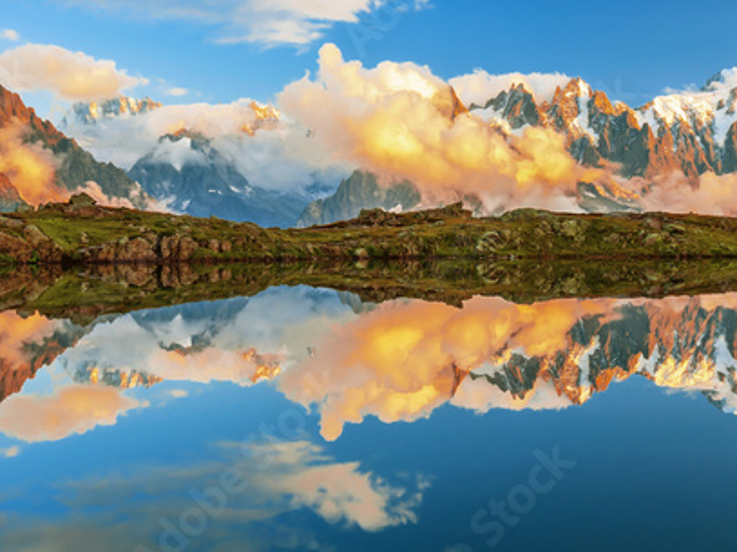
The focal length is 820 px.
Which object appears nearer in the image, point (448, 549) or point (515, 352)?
point (448, 549)

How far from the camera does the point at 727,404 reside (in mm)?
40337

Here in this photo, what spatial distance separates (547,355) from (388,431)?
77.1 feet

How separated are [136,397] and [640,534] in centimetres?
2776

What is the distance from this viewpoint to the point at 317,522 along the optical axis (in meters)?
23.7

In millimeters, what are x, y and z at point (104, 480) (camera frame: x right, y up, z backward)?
(-9095, -7008, -27836)

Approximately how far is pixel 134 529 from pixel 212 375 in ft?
86.9

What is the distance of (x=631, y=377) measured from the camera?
47624 mm

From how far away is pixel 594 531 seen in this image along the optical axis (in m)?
22.9

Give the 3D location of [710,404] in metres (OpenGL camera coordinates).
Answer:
(16.13, -6.10, -40.10)

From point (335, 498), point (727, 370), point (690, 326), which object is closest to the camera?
point (335, 498)

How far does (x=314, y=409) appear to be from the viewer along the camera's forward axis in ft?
128

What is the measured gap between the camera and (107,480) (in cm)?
2786

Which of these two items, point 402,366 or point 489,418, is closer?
point 489,418

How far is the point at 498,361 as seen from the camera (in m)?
53.1

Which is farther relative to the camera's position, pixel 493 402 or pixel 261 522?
pixel 493 402

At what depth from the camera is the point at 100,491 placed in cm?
2660

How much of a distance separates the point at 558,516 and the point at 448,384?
2139 cm

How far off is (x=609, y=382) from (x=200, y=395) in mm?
22229

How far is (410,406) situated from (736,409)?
15.0 m

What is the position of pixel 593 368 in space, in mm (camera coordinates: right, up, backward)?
(13403, -5573, -50455)

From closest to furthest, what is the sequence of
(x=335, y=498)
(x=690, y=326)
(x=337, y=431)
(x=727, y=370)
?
(x=335, y=498)
(x=337, y=431)
(x=727, y=370)
(x=690, y=326)

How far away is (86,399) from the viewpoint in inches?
1626
